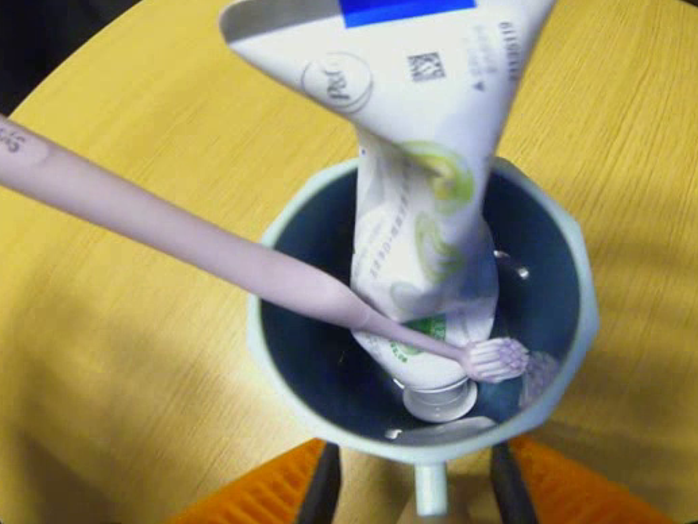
Operator: Does the spot at (407, 474) lie farther from the camera than the spot at (312, 284)? Format: JSON
Robot: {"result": true}
Operator: Say the depth of the spot at (196, 18). (in inches) Format: JSON
Robot: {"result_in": 13.3}
Operator: In this picture, how far from the camera is the spot at (338, 519)? (in inches) Format: JSON
Robot: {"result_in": 6.4}
Operator: i need the depth for the spot at (583, 431)
(in inches) Format: JSON
Robot: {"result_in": 6.1}
Operator: distance from the spot at (245, 338) to the spot at (196, 18)? (in inches) Format: JSON
Robot: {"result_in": 13.7}
Operator: Find the distance between the spot at (245, 338) and the camera. (in inches) Format: JSON
Robot: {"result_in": 8.1}
Operator: I'm checking: the spot at (594, 46) further than 7 inches from the camera? Format: JSON
Robot: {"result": true}
